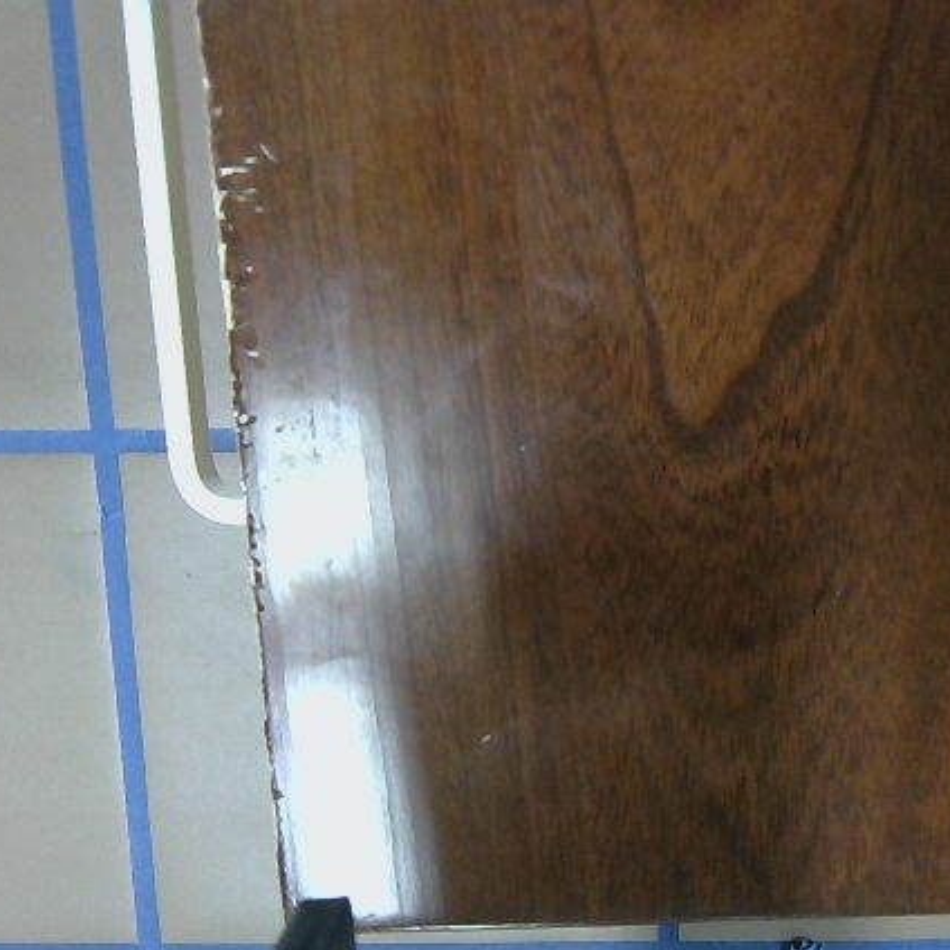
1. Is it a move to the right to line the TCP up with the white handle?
No
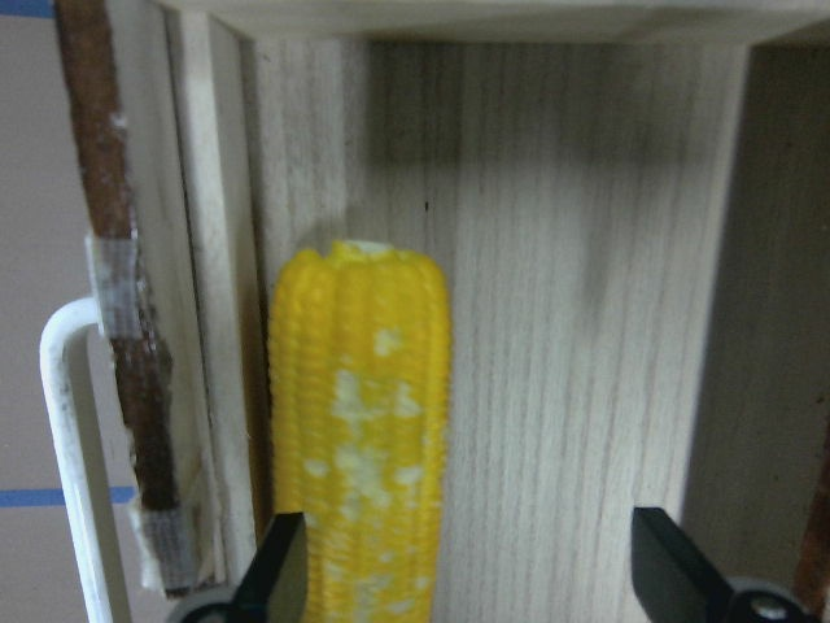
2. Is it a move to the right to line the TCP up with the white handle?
No
